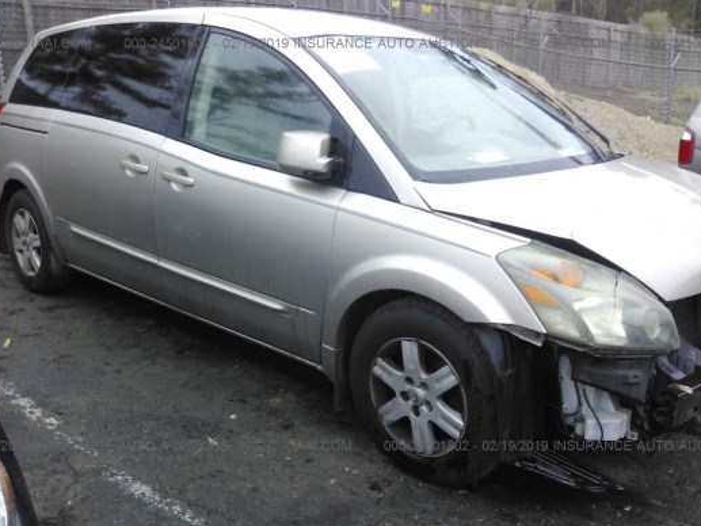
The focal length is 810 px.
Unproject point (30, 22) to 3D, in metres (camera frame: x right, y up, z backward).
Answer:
(-5.17, 3.89, -13.28)

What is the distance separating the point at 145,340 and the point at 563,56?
760 inches

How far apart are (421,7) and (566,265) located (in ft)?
67.2

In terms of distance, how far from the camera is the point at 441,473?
3.16 metres

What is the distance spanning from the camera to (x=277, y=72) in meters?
3.79

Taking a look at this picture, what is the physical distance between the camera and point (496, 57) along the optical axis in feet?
63.1

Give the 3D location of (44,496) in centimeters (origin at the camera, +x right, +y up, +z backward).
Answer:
(-120, -92, -318)

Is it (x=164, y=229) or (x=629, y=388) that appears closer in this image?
(x=629, y=388)

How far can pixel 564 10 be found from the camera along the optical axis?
167ft

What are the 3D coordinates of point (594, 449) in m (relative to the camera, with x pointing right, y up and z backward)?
(1.07, -0.82, -3.49)

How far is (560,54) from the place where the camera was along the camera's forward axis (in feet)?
69.7

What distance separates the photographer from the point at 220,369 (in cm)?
437

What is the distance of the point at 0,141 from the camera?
5390mm

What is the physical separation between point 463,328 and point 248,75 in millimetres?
1742

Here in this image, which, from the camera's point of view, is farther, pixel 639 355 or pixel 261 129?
pixel 261 129

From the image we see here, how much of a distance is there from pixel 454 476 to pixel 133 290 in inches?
90.0

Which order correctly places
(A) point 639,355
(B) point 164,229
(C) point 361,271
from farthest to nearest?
(B) point 164,229 > (C) point 361,271 > (A) point 639,355

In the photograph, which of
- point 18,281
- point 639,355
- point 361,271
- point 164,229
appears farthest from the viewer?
point 18,281

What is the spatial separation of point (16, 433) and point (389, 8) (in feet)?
61.2

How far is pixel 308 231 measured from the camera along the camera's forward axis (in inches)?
138

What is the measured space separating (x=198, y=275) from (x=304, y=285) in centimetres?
73

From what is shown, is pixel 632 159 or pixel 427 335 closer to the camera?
pixel 427 335

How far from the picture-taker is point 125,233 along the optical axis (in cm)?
440
